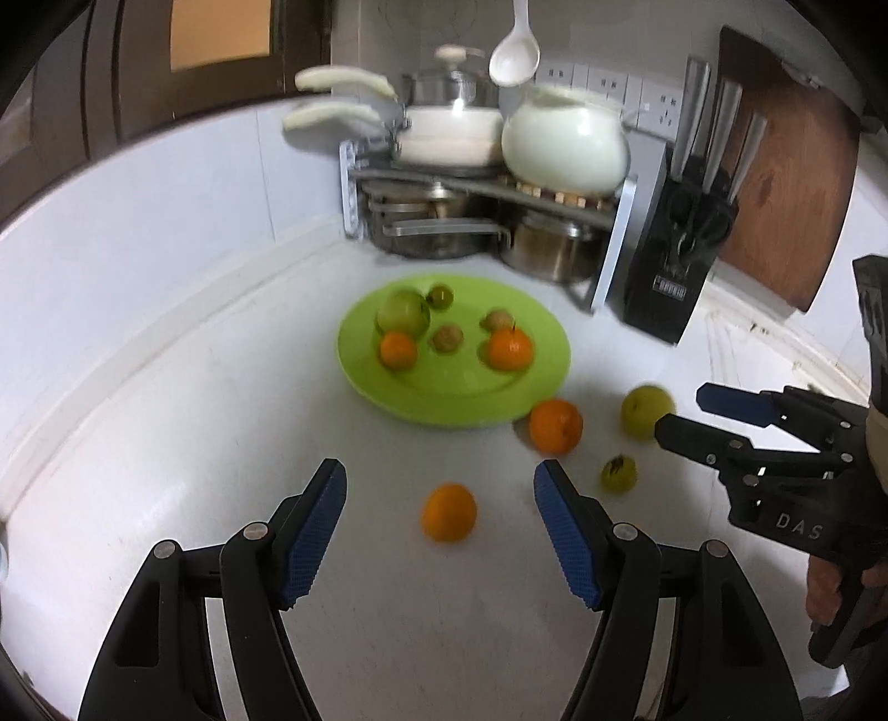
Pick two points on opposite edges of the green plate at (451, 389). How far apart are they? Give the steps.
Actual span ≈ 21.7 cm
Edge pixels: (337, 339), (569, 362)
Span in the image = √((569 − 337)² + (362 − 339)²) = 233 px
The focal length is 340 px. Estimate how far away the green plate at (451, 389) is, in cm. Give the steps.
Depth = focal length × actual span / span in the image = 340 × 21.7 / 233 = 31.7 cm
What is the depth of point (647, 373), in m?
0.322
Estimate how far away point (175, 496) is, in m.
0.201
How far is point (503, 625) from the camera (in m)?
0.161
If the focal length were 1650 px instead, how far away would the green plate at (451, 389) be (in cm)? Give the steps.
Depth = focal length × actual span / span in the image = 1650 × 21.7 / 233 = 153.7 cm
